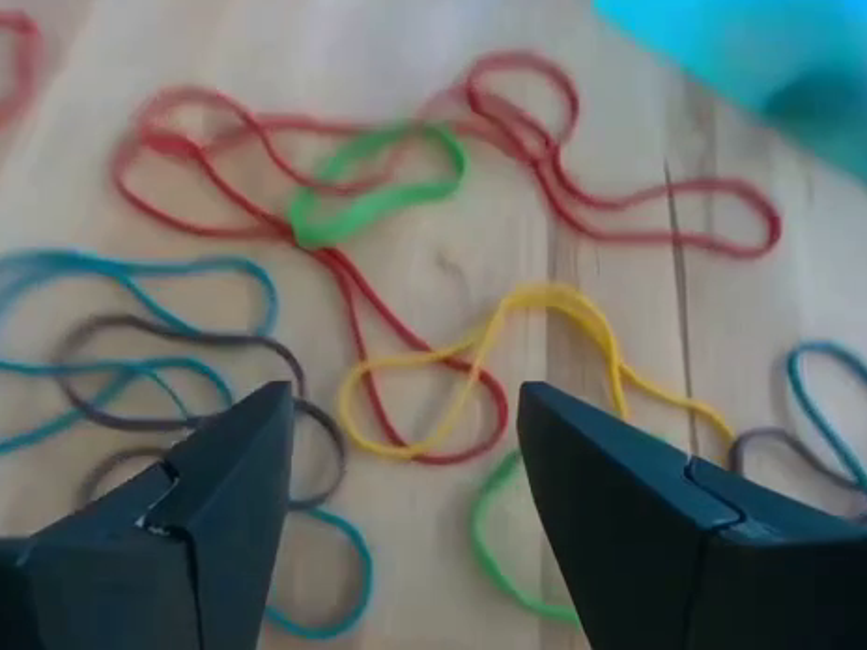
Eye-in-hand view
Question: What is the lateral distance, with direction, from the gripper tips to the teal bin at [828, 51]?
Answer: 15.4 cm to the right

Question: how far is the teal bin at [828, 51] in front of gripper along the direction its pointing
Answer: 13.6 cm

